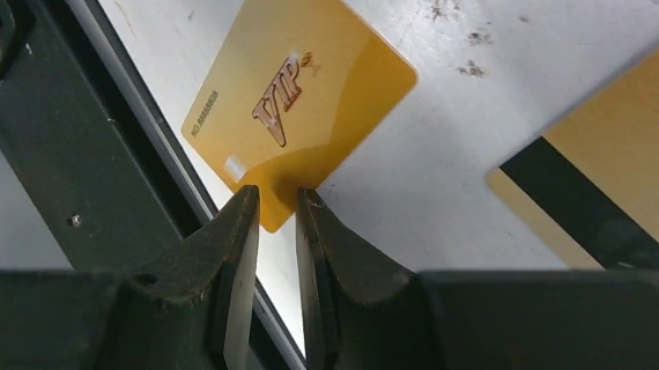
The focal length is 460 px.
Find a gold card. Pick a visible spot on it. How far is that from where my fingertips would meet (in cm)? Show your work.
Where the fingertips would meet: at (277, 198), depth ≈ 14.9 cm
Gold card: at (303, 81), depth ≈ 13.4 cm
Forward = object depth − fingertip depth = 13.4 − 14.9 = -1.5 cm
Right of the fingertips ≈ 0.8 cm
Down from the fingertips ≈ -3.6 cm
Distance = √(forward² + right² + down²) = √((-1.5)² + 0.8² + (-3.6)²) = 4.0 cm
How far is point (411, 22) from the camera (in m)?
0.109
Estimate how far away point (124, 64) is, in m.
0.190
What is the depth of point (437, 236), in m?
0.126
